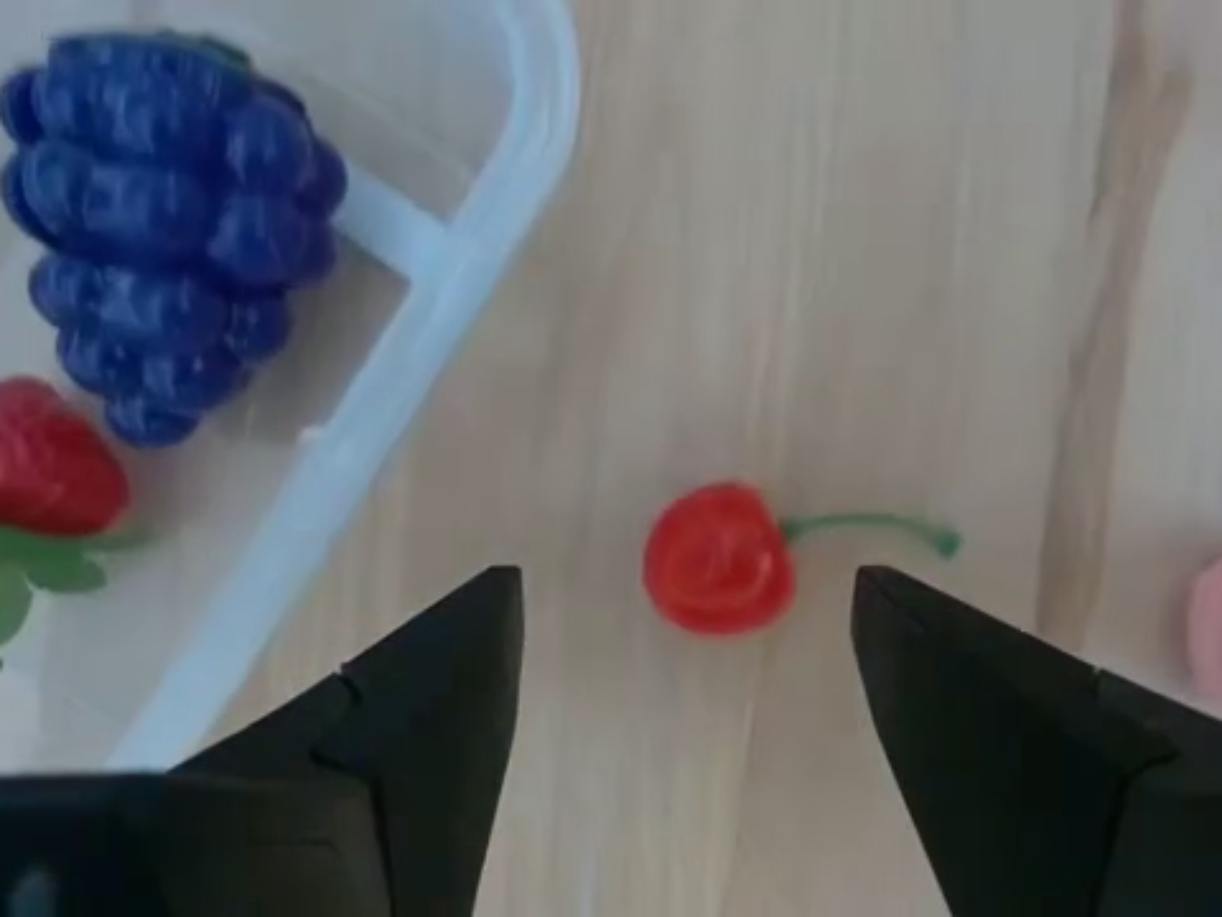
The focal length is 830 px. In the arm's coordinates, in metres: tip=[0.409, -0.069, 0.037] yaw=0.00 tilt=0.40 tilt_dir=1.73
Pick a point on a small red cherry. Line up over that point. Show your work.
Small red cherry: at (716, 561)
Going straight down, the gripper lands at: (693, 590)
Error right in the image: about 0.004 m
Error up in the image: about 0.005 m
Image right, in the arm's axes = (cos(yaw), sin(yaw)) = (cos(0.00), sin(0.00)) = (1.000, 0.000)
Image up, in the arm's axes = (-sin(yaw), cos(yaw)) = (0.000, 1.000)
Move = error right * image right + error up * image up = 0.004 * (1.000, 0.000) + 0.005 * (0.000, 1.000) = (0.004, 0.005) m
Goal = tip + move = (0.409, -0.069) + (0.004, 0.005) = (0.413, -0.064) m
Length of the move = sqrt(0.004^2 + 0.005^2) = 0.006 m
Lined up before moving (within 0.02 m)? 0.006 < 0.02, so yes
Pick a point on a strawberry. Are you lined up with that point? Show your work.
Strawberry: at (16, 464)
Going straight down, the gripper lands at: (693, 590)
Error right in the image: about -0.113 m
Error up in the image: about 0.021 m
Image right, in the arm's axes = (cos(yaw), sin(yaw)) = (cos(0.00), sin(0.00)) = (1.000, 0.000)
Image up, in the arm's axes = (-sin(yaw), cos(yaw)) = (0.000, 1.000)
Move = error right * image right + error up * image up = -0.113 * (1.000, 0.000) + 0.021 * (0.000, 1.000) = (-0.113, 0.021) m
Goal = tip + move = (0.409, -0.069) + (-0.113, 0.021) = (0.296, -0.048) m
Length of the move = sqrt((-0.113)^2 + 0.021^2) = 0.115 m
Lined up (within 0.02 m)? 0.115 >= 0.02, so no
